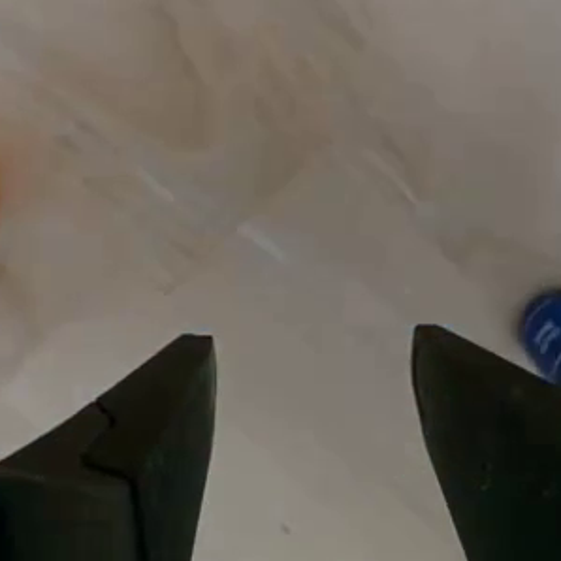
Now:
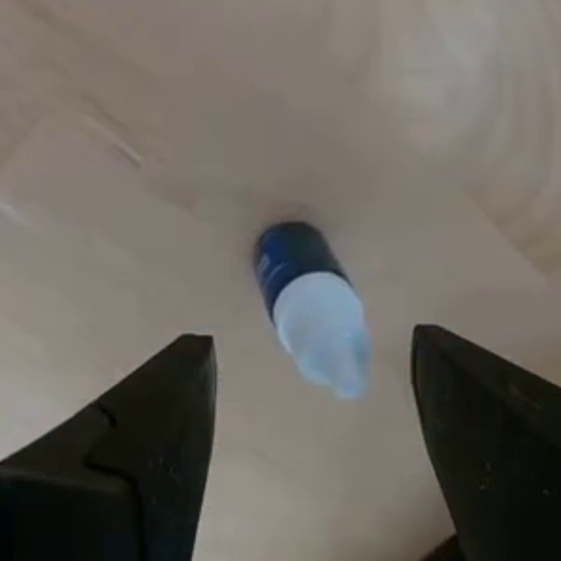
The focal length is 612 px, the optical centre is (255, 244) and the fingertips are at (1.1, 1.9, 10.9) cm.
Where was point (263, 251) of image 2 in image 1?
[543, 318]
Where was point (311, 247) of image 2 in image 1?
out of view
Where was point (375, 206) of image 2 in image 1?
out of view
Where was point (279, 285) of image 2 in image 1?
out of view
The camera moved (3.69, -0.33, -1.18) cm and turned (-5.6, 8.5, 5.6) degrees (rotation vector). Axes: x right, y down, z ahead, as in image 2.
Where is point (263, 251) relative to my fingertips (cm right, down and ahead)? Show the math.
Match in image 1: (543, 318)
Lens distortion: small
With the camera's turn undone = (543, 318) rotated by (5.6, -8.5, -5.6) degrees = (440, 233)
Parallax in x = 440 - 263 = 177 px
Pixels from centre = 440 - 255 = 185 px
Depth = (focal length * move right - pixels from centre * move ahead) / parallax = (612 * 3.69 - 185 * (-1.18)) / 177 = (2258.28 - (-218.3)) / 177 = 2476.58 / 177 = 14.0 cm
Right of the camera = (x - centre x) * depth / focal length = (263 - 255) * 14.0 / 612 = 0.2 cm
Down from the camera = (y - centre y) * depth / focal length = (251 - 244) * 14.0 / 612 = 0.2 cm
From the fingertips = (right, down, depth) - fingertips = (0.2, 0.2, 14.0) - (1.1, 1.9, 10.9) = (-0.9, -1.7, 3.1) cm
Between the fingers? no
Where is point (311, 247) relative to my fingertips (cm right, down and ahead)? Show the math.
Match in image 1: out of view, so can't triangulate
Estimated depth ≈ 13.9 cm
Right of the camera = (x - centre x) * depth / focal length = (311 - 255) * 13.9 / 612 = 1.3 cm
Down from the camera = (y - centre y) * depth / focal length = (247 - 244) * 13.9 / 612 = 0.1 cm
From the fingertips = (right, down, depth) - fingertips = (1.3, 0.1, 13.9) - (1.1, 1.9, 10.9) = (0.2, -1.8, 3.0) cm
Between the fingers? no
